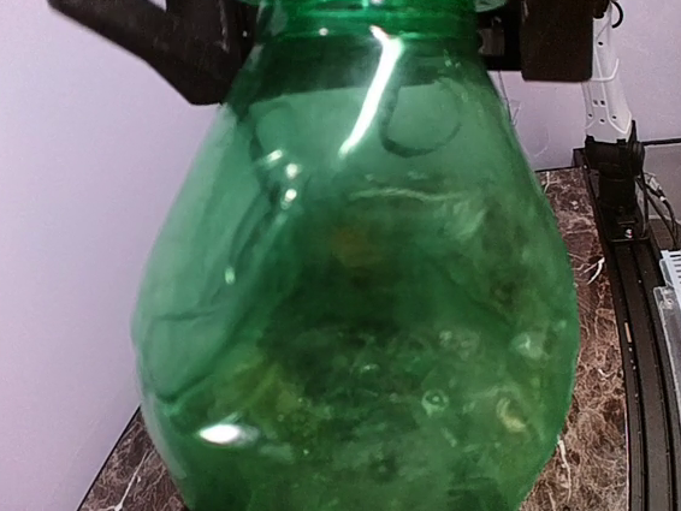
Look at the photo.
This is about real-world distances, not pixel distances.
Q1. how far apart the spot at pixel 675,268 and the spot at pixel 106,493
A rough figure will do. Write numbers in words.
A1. thirty-five inches

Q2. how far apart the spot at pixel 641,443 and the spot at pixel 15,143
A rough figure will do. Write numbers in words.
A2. thirty-five inches

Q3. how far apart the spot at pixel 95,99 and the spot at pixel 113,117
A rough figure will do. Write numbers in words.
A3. two inches

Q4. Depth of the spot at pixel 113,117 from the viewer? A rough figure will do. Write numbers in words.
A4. twenty-six inches

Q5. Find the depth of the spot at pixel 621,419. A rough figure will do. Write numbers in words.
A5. thirteen inches

